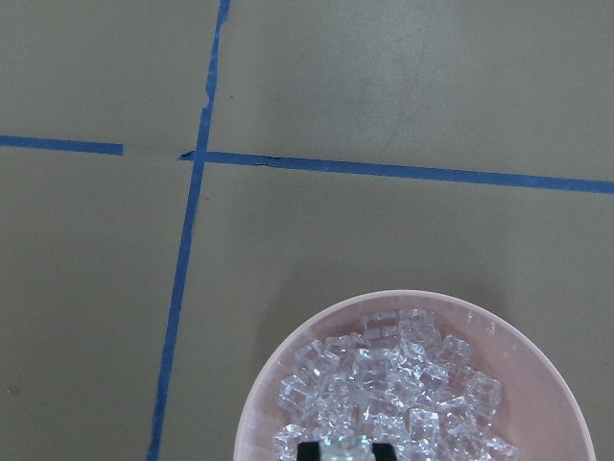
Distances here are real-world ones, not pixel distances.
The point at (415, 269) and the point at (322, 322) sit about 4.7 inches from each other.
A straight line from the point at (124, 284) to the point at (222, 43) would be 9.4 inches long.
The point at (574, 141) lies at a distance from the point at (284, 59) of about 10.3 inches.
